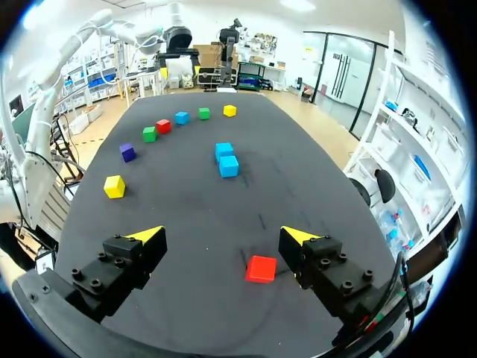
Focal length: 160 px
<question>Edge to edge, how wide is the blue cube seen at (229, 163)? Tell me briefly.</question>
<answer>Probably around 36 mm.</answer>
<question>Given the purple cube seen at (128, 152) and the yellow cube seen at (115, 186), return the one closer to the camera. Answer in a sentence.</question>
<answer>The nearer one is the yellow cube.</answer>
<question>distance from the red cube seen at (261, 268) to the green cube seen at (150, 134)? Tell me briefly.</question>
<answer>378 mm</answer>
<question>Quick one: depth of the green cube seen at (150, 134)? Answer in a sentence.</question>
<answer>That's 360 mm.</answer>
